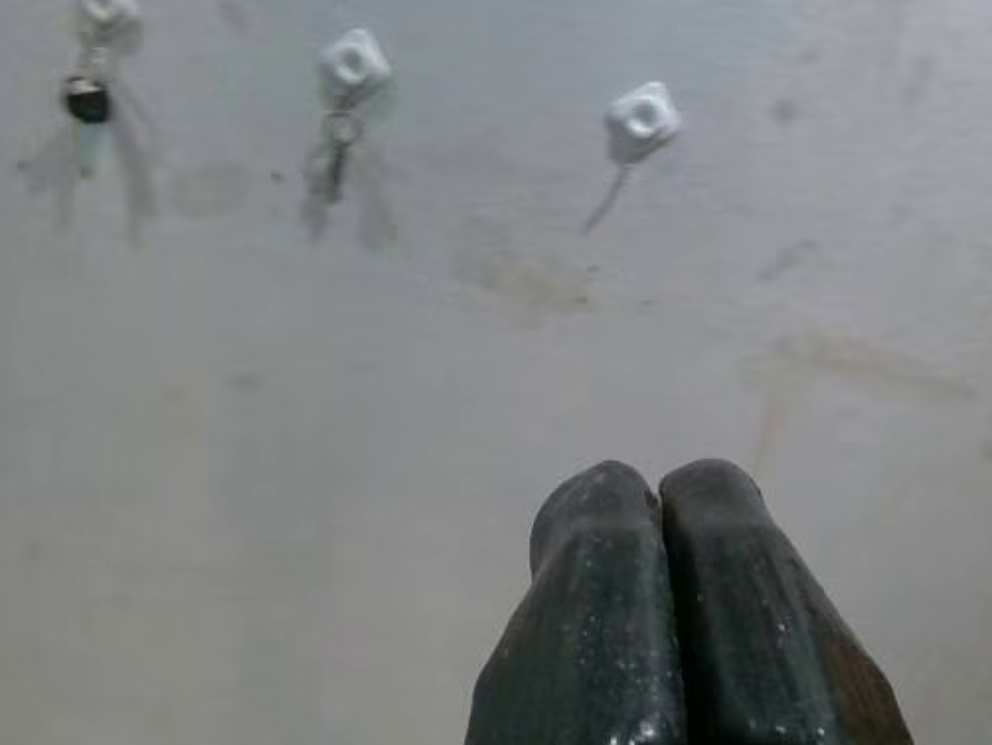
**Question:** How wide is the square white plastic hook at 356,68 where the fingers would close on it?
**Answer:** 2.1in.

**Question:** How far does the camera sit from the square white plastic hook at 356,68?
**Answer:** 25.7in.

